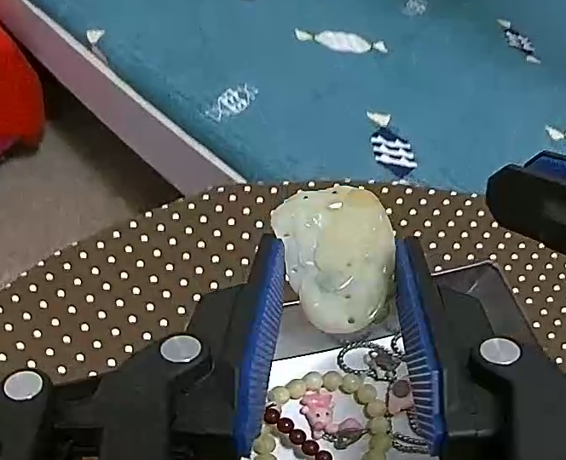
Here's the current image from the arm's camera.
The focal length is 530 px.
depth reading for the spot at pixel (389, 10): 1.02m
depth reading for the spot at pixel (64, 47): 0.89m
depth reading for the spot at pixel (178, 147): 0.80m
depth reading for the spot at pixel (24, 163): 1.15m
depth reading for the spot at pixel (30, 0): 0.91m
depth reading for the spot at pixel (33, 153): 1.18m
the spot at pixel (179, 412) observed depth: 0.07m
